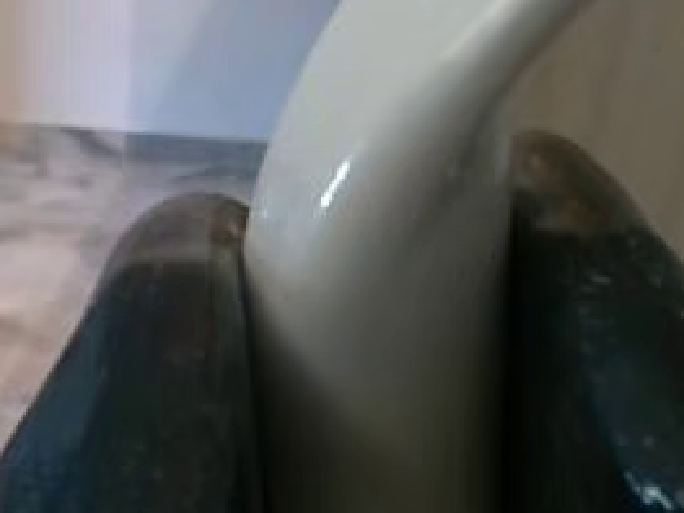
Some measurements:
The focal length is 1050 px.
Input: the depth at the point at <498, 348>? Round it.
Output: 8 centimetres
Input: What depth does the camera see the point at <457, 231> at? Round it.
Output: 7 centimetres
Input: what depth is the point at <278, 213> at
Round it.
Output: 7 centimetres
Input: The point at <475, 428> is how far from the point at <278, 213>? Round it.
Output: 2 centimetres
Input: Give the depth of the point at <257, 371> relative to the camera. Round it.
Output: 7 centimetres
